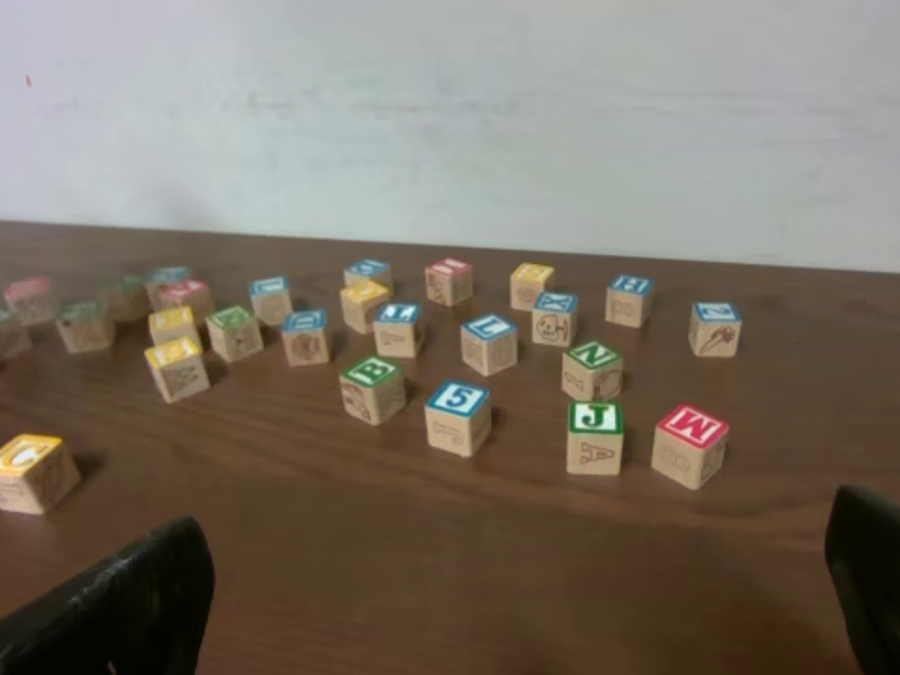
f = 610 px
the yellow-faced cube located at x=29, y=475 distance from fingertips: 34.2 centimetres
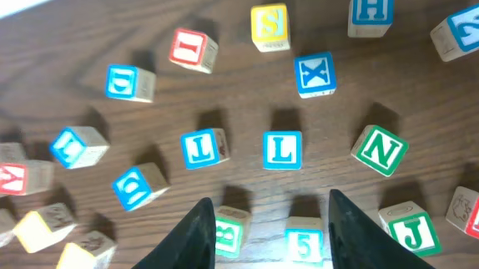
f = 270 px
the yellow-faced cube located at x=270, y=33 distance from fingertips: 16.6 centimetres
